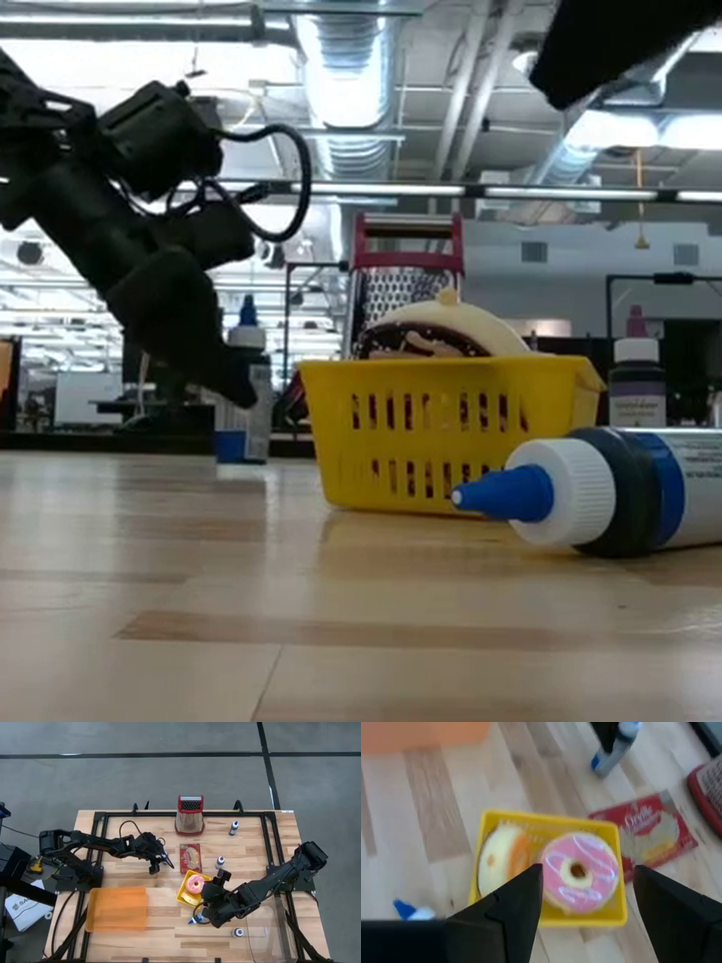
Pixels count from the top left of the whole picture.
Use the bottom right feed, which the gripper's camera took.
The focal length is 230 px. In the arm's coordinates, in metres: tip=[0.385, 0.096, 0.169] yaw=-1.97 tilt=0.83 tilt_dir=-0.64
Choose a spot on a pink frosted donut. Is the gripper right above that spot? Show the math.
Pink frosted donut: pixel (578, 875)
Going straight down, the gripper lands at: (536, 915)
Error right in the image ≈ 0.033 m
Error up in the image ≈ 0.035 m
Image right, in the arm's axes = (cos(yaw), sin(yaw)) = (cos(-1.97), sin(-1.97)) = (-0.389, -0.921)
Image up, in the arm's axes = (-sin(yaw), cos(yaw)) = (0.921, -0.389)
Move = error right × image right + error up × image up = 0.033 × (-0.389, -0.921) + 0.035 × (0.921, -0.389) = (0.019, -0.044) m
Target = tip + move = (0.385, 0.096) + (0.019, -0.044) = (0.404, 0.052) m
Distance to move = √(0.019² + (-0.044)²) = 0.048 m
Lined up (within 0.02 m)? 0.048 ≥ 0.02, so no
